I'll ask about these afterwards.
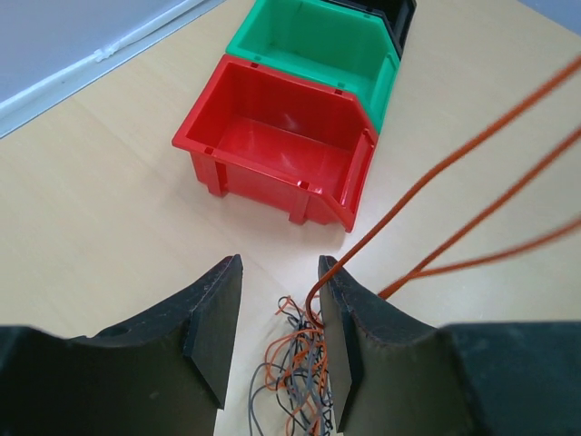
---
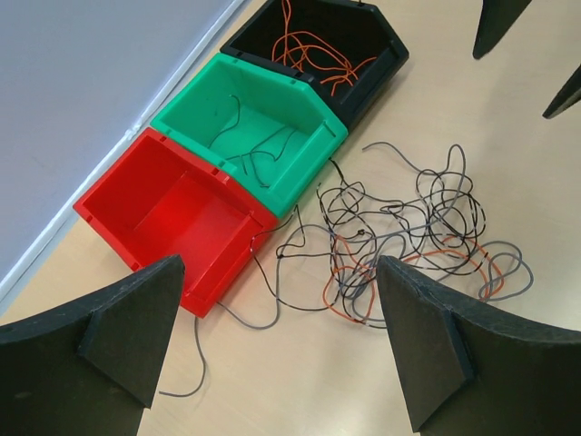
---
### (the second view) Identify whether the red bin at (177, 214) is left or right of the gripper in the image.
left

